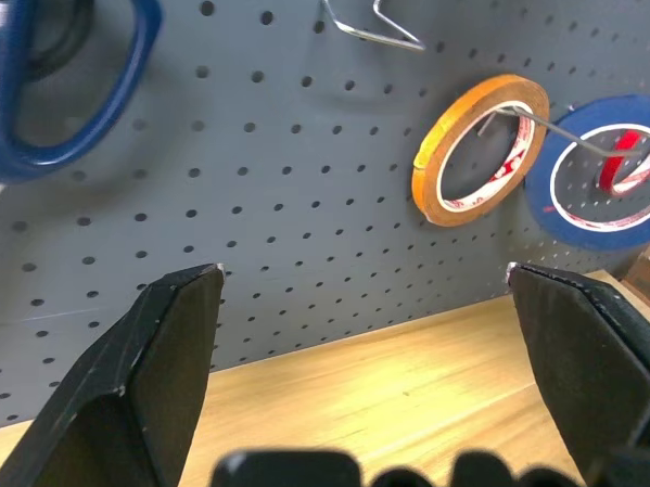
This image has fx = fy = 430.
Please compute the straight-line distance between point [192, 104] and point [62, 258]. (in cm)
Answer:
9.8
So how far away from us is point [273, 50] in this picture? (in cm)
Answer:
18.1
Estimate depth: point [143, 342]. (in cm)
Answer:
6.9
